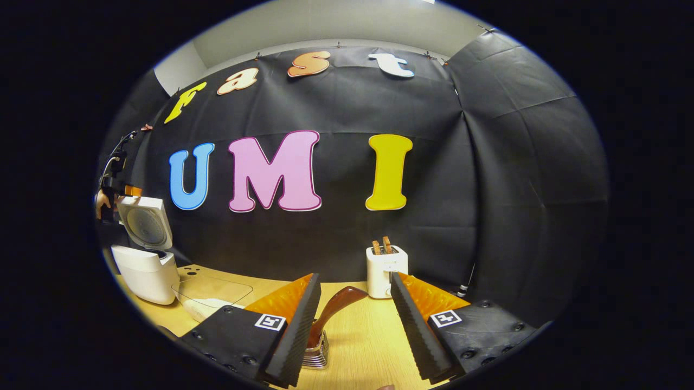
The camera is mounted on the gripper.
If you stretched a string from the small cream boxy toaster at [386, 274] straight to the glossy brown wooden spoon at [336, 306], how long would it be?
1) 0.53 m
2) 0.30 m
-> 2
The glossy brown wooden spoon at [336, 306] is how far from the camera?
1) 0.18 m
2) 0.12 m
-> 1
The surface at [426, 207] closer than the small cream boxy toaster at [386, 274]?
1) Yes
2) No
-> 2
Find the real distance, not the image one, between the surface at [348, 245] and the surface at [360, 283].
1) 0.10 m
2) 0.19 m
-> 2
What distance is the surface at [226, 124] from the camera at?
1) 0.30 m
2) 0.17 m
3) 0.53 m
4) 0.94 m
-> 3
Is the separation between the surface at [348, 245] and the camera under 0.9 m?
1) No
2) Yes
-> 2
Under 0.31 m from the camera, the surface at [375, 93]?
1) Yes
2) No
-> 2
